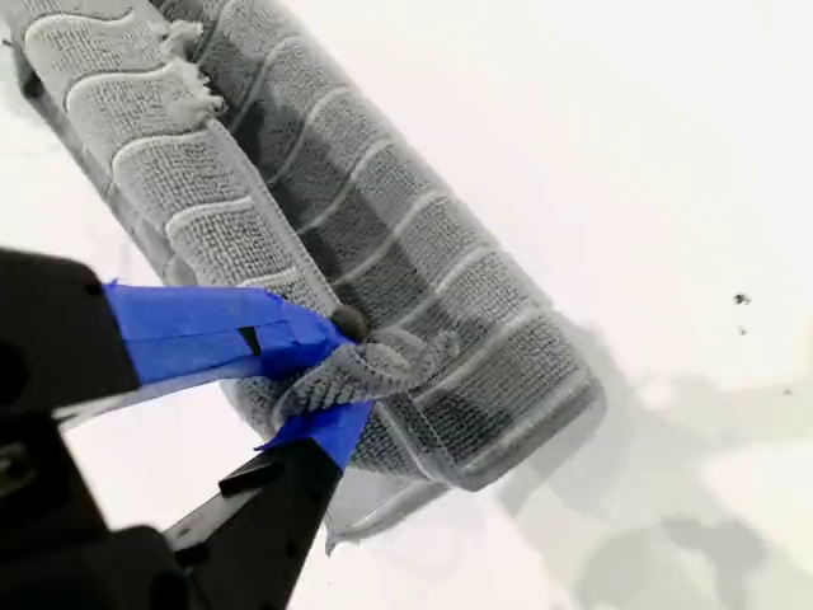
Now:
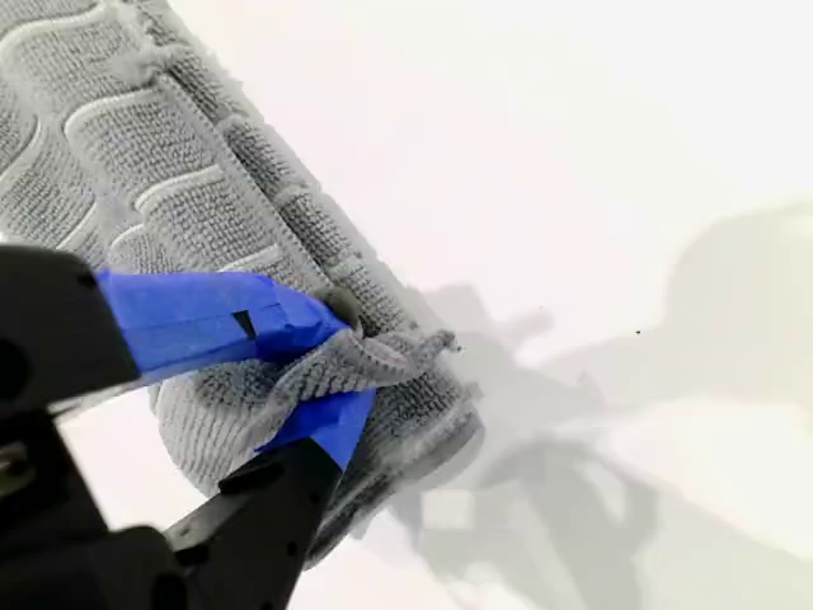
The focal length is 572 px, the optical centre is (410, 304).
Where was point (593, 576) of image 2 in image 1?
out of view
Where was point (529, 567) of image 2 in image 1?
out of view
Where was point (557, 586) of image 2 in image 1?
out of view
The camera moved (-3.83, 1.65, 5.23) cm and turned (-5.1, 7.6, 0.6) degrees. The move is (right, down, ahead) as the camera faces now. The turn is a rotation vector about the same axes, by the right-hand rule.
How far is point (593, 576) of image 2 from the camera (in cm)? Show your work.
Same point in image 1: out of view, so can't triangulate
Depth by eye ≈ 17.8 cm
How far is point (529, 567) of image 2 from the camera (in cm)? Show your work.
Same point in image 1: out of view, so can't triangulate
Depth by eye ≈ 18.7 cm
